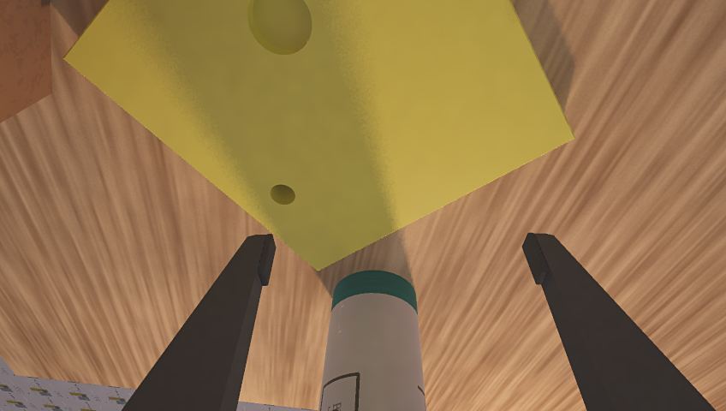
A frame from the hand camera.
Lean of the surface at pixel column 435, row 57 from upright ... 90 deg
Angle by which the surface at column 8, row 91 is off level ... 90 deg
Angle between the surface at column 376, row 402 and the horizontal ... 90 deg
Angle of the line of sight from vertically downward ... 39 deg
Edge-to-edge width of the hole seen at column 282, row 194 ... 1.0 cm
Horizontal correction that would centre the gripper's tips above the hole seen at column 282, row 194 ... 4.6 cm
